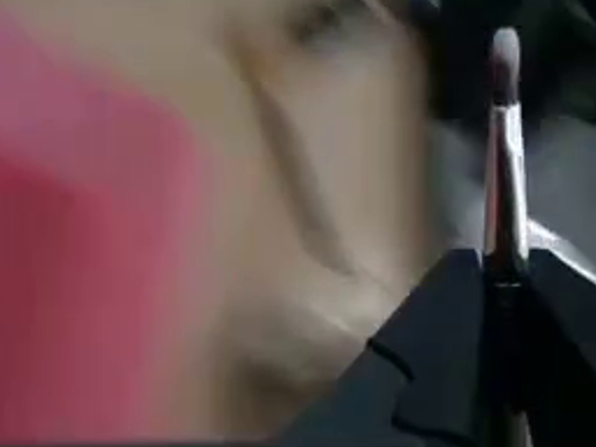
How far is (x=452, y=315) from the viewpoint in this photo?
0.081 m

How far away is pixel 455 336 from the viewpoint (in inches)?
2.98

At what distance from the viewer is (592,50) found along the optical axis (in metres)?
0.261

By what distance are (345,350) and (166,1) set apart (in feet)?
0.819

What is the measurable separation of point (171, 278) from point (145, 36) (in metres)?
0.156

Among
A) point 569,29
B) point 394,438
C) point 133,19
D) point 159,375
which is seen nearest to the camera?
point 394,438

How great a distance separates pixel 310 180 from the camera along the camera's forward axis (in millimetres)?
521

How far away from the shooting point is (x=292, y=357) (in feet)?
1.413

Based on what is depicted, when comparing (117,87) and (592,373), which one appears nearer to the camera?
(592,373)

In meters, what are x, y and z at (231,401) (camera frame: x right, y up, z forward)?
(-0.031, -0.090, 0.407)

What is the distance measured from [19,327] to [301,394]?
0.142m

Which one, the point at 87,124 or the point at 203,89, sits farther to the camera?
the point at 203,89

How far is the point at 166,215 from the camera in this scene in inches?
16.96

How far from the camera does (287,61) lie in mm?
559

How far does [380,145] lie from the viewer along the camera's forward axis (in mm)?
595

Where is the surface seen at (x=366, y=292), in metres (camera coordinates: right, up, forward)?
(0.048, -0.045, 0.512)

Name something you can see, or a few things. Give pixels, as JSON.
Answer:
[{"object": "thin brush", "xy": [504, 129]}]

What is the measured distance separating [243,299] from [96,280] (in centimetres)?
8.5
